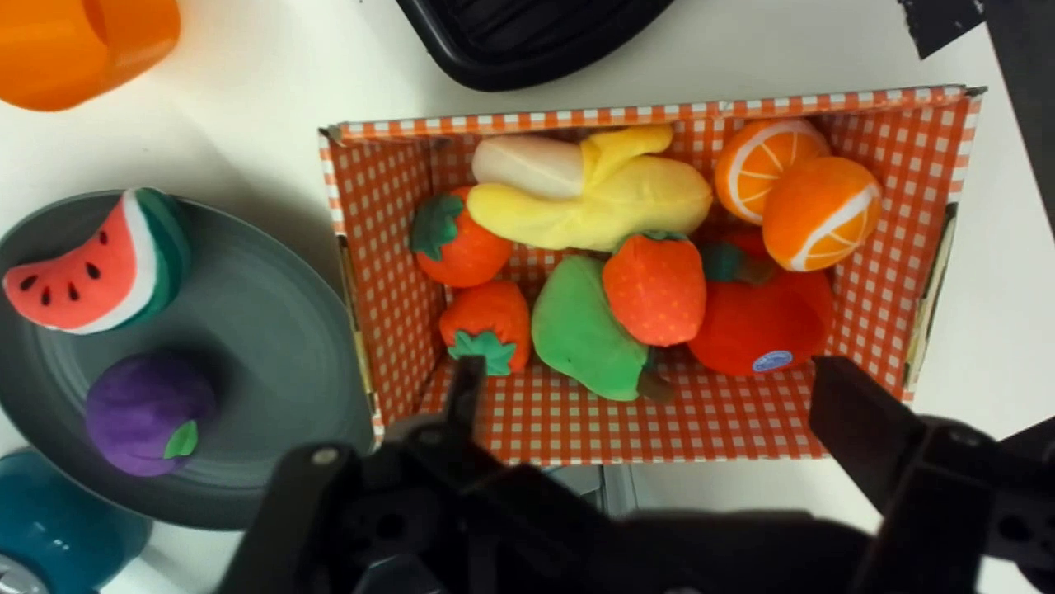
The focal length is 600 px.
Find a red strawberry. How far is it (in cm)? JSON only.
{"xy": [655, 289], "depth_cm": 28.4}
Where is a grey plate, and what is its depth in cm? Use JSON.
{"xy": [272, 330], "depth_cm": 39.8}
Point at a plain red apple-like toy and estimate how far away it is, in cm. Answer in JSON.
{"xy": [762, 325], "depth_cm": 29.6}
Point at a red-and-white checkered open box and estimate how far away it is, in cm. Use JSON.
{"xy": [725, 433], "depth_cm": 31.8}
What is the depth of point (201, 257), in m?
0.37
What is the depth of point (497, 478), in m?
0.10
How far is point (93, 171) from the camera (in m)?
0.36
